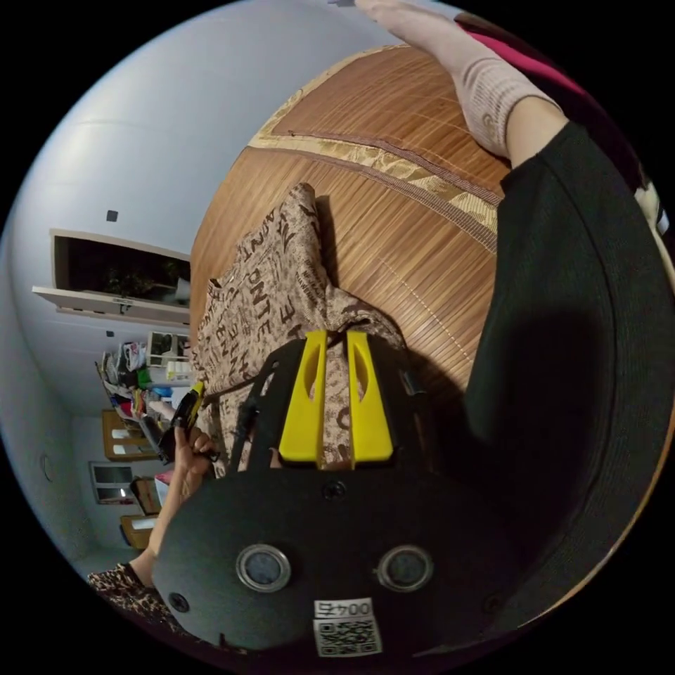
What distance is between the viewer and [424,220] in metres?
0.16

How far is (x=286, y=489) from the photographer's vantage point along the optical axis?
4.5 cm

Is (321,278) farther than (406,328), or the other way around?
(321,278)

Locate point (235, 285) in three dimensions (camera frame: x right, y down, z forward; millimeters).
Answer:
(-237, -132, 404)

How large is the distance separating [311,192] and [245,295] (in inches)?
9.04

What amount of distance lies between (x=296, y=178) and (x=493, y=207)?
1.165 ft

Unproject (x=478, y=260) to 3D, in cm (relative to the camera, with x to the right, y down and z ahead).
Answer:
(11.5, -6.9, 13.2)

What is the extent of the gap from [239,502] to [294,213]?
0.976ft

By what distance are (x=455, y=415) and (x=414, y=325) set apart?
84mm

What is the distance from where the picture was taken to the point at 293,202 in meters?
0.24

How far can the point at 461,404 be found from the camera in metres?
0.14

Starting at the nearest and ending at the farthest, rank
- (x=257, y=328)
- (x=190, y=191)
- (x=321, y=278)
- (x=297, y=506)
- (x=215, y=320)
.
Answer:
(x=297, y=506)
(x=321, y=278)
(x=257, y=328)
(x=215, y=320)
(x=190, y=191)

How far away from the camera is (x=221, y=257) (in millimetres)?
530

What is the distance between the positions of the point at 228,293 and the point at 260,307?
19.1cm

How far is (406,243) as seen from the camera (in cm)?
17.3

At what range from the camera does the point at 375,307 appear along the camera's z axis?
0.19 m

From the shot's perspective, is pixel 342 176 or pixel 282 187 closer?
pixel 342 176

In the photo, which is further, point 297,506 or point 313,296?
point 313,296

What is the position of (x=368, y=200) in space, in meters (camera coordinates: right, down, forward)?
(0.034, -0.172, 0.202)

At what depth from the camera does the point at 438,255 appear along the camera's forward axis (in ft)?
0.50

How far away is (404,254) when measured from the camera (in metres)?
0.17

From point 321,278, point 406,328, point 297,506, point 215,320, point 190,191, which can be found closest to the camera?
point 297,506

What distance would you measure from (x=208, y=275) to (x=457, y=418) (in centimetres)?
81.0
